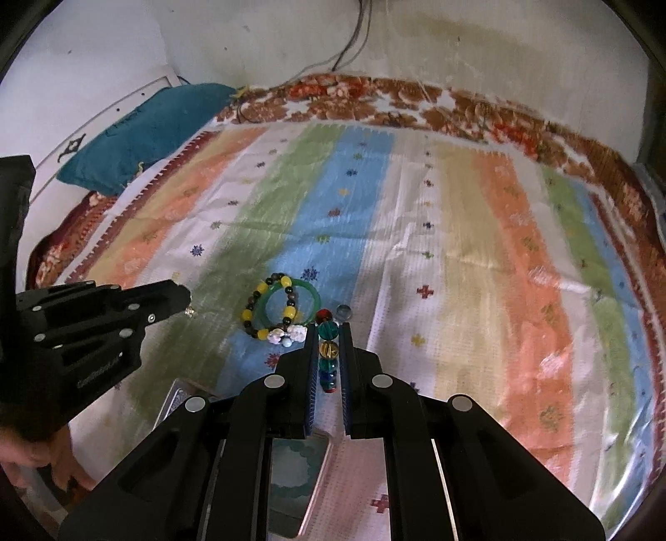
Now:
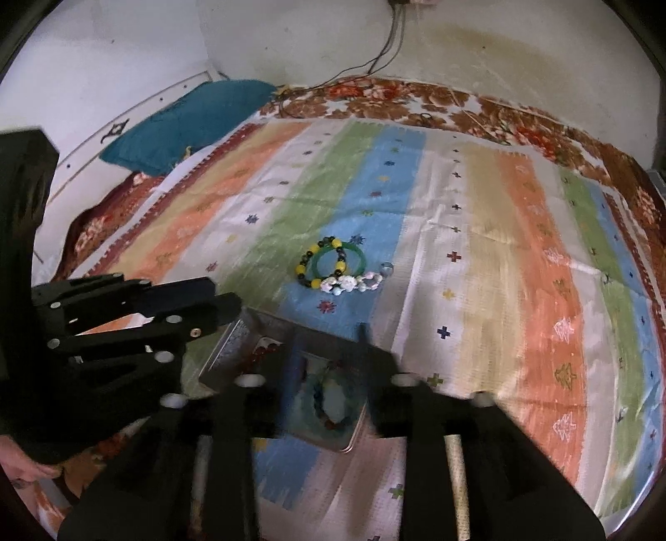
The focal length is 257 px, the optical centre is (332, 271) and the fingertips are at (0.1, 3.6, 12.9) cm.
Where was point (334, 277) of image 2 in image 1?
[282, 328]
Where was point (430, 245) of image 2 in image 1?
[396, 278]
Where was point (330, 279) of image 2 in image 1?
[277, 330]
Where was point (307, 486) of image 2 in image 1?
out of view
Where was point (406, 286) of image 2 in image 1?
[368, 333]
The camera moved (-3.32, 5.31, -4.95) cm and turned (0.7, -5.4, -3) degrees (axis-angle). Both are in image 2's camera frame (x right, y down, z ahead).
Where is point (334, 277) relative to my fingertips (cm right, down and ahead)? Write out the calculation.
In image 1: (282, 328)
Lens distortion: small
Corrected for the turn = (282, 328) rotated by (-0.7, 5.4, 3) degrees = (304, 328)
Shift in y = 328 - 277 = 51 px
Pixels from centre = 328 - 271 = 57 px
Depth = (focal length * move down - pixels from centre * move ahead) / shift = (257 * 5.31 - 57 * (-4.95)) / 51 = (1364.67 - (-282.15)) / 51 = 1646.82 / 51 = 32.3 cm
Right of the camera = (x - centre x) * depth / focal length = (334 - 332) * 32.3 / 257 = 0.3 cm
Down from the camera = (y - centre y) * depth / focal length = (277 - 271) * 32.3 / 257 = 0.8 cm
Offset = (right, down, depth) - fingertips = (0.3, 0.8, 32.3) - (0.1, 3.6, 12.9) = (0.2, -2.8, 19.4) cm
If I closed now, would that point be between the fingertips? no
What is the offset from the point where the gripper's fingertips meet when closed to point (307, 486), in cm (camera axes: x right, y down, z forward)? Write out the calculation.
In image 1: out of view, so can't triangulate
Estimated depth ≈ 17.2 cm
Right of the camera ≈ -2.3 cm
Down from the camera ≈ 19.6 cm
Offset = (right, down, depth) - fingertips = (-2.3, 19.6, 17.2) - (0.1, 3.6, 12.9) = (-2.4, 16.0, 4.3) cm
If I closed now, would that point be between the fingertips? no
